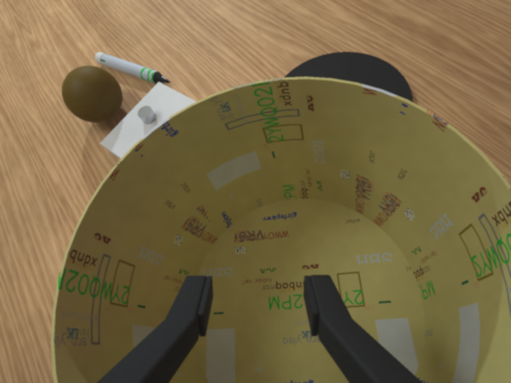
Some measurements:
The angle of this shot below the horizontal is 62°.
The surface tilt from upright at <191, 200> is 5°.
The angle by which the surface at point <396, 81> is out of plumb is 90°.
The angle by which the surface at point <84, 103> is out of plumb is 27°.
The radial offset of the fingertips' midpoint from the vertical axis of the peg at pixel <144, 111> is 164 millimeters.
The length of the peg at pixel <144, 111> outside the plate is 8 millimeters.
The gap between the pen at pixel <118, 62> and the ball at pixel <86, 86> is 19 millimeters.
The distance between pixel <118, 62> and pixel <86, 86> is 61 millimeters.
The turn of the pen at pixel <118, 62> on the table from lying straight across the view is 31°.
